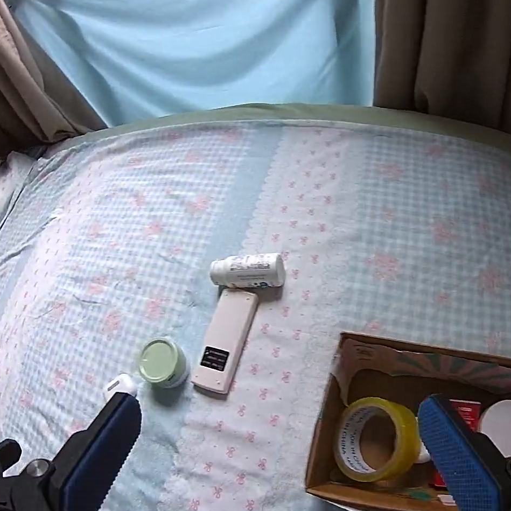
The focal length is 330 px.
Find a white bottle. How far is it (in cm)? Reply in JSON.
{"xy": [263, 268], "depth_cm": 46.4}
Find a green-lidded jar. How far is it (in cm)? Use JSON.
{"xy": [163, 366], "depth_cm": 43.8}
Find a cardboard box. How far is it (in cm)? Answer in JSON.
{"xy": [397, 371], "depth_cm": 38.1}
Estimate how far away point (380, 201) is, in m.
0.520
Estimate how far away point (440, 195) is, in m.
0.501
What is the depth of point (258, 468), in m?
0.389
